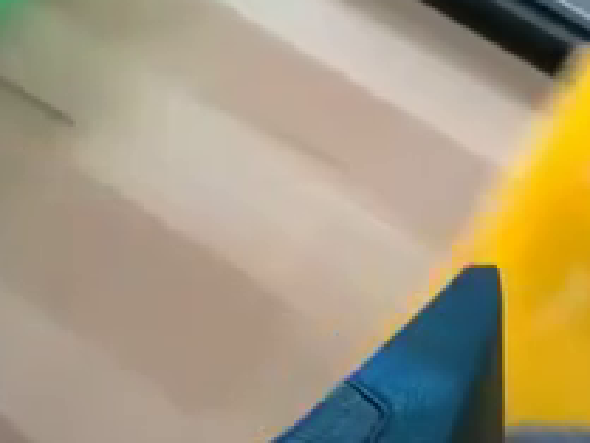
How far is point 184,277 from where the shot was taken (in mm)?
299

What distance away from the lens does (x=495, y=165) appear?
32.7 centimetres

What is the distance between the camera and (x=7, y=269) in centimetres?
29.9

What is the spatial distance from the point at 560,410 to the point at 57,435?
142 millimetres

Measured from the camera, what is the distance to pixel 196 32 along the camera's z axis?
0.352 m

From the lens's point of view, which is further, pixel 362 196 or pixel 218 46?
pixel 218 46

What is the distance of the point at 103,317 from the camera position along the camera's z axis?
11.47 inches

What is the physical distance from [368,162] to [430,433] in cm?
26.1

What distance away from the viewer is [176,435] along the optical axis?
27.3cm

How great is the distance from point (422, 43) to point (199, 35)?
8.3 centimetres

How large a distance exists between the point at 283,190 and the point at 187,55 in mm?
67

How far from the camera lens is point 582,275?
30.1 cm

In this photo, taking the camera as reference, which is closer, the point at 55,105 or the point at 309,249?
the point at 309,249

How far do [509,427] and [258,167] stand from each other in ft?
0.395

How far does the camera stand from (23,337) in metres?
0.288

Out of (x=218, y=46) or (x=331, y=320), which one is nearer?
(x=331, y=320)

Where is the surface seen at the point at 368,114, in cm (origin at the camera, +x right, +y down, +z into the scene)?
(2.7, -3.9, 33.6)

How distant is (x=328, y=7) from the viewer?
0.363 m

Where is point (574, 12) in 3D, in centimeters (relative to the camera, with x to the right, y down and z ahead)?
(11.0, -8.3, 35.0)

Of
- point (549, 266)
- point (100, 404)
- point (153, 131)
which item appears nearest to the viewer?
point (100, 404)

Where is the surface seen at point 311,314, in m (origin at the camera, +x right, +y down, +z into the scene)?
(0.006, 0.028, 0.294)

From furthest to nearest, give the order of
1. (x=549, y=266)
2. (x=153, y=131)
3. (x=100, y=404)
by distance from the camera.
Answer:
(x=153, y=131)
(x=549, y=266)
(x=100, y=404)
